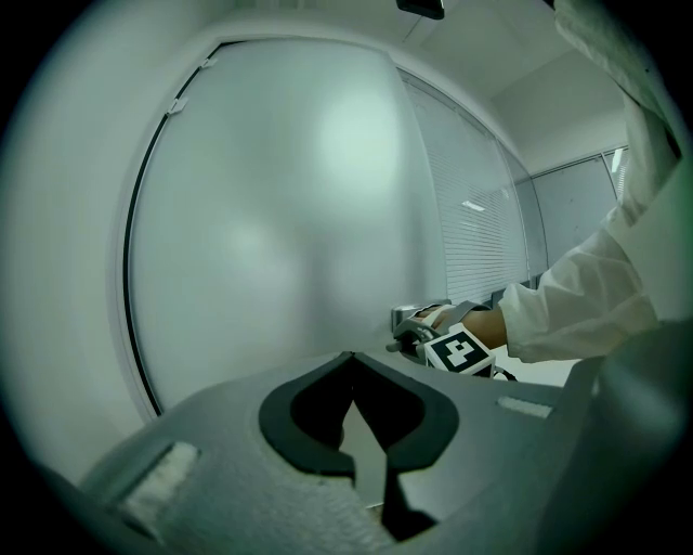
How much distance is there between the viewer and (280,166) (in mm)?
376

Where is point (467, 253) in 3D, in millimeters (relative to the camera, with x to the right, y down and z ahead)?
(509, -96, 607)

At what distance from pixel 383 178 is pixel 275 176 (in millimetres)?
334

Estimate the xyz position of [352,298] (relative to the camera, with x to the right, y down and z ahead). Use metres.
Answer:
(0.011, 0.061, 0.426)

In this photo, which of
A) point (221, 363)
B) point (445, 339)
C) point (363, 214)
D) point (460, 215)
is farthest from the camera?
point (460, 215)

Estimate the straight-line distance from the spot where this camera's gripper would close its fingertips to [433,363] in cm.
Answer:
10.5

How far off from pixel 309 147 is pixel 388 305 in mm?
521

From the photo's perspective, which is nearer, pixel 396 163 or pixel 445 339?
pixel 445 339

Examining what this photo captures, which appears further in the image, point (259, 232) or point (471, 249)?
point (471, 249)

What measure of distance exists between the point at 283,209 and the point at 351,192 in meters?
0.199

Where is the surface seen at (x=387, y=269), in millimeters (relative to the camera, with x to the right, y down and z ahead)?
(113, -18, 467)

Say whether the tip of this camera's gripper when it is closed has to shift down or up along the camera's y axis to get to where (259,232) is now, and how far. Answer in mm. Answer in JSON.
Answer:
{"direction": "up", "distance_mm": 156}

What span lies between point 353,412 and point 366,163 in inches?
30.69

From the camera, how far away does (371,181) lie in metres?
0.469

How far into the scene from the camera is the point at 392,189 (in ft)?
1.620

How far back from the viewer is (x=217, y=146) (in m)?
0.312

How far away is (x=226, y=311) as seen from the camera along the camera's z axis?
32.0cm

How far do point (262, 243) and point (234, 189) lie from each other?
0.166m

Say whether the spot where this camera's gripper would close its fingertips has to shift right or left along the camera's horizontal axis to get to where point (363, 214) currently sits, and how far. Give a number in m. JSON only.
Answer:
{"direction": "right", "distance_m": 0.035}

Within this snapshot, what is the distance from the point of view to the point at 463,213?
0.622 meters

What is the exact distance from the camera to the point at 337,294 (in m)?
0.412

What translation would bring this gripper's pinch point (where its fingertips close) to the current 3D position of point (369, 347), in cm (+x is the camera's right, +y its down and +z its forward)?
(5.3, 14.9, 32.6)

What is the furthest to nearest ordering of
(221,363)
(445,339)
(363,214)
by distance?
(363,214) > (221,363) > (445,339)

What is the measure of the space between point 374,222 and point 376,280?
0.168m

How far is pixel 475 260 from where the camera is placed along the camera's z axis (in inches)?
24.75

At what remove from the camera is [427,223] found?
525mm

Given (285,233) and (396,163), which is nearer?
(285,233)
